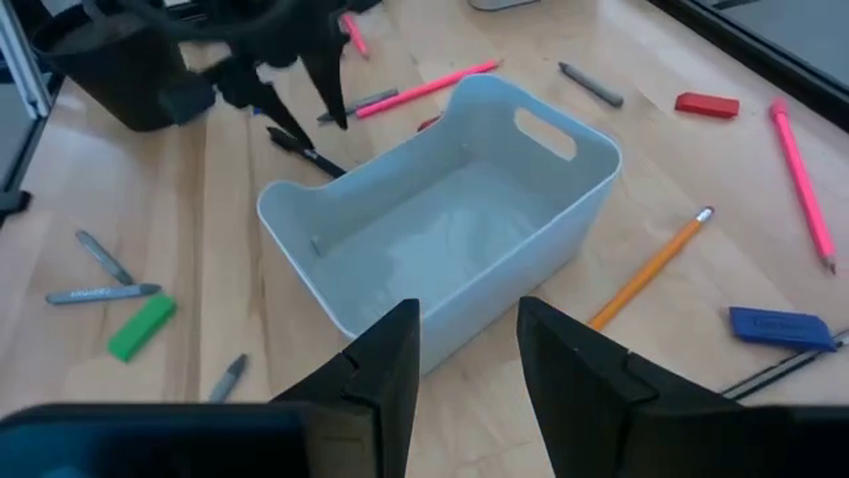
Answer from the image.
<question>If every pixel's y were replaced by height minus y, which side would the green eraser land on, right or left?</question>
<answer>left</answer>
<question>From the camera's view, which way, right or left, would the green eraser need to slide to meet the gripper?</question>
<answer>right</answer>
